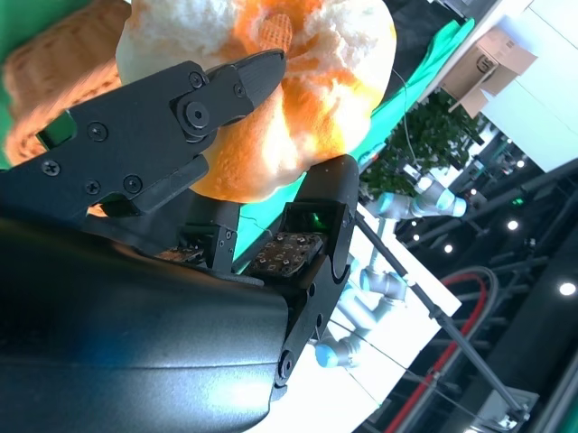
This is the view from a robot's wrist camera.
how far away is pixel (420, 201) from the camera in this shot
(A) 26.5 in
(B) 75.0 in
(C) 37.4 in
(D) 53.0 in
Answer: (D)
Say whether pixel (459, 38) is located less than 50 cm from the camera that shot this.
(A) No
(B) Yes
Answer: (A)
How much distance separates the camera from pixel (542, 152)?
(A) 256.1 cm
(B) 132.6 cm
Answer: (A)
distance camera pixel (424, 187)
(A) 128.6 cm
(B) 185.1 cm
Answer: (A)
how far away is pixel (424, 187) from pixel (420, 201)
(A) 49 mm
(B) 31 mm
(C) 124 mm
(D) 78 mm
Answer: (D)
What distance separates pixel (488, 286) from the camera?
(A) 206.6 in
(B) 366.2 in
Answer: (A)
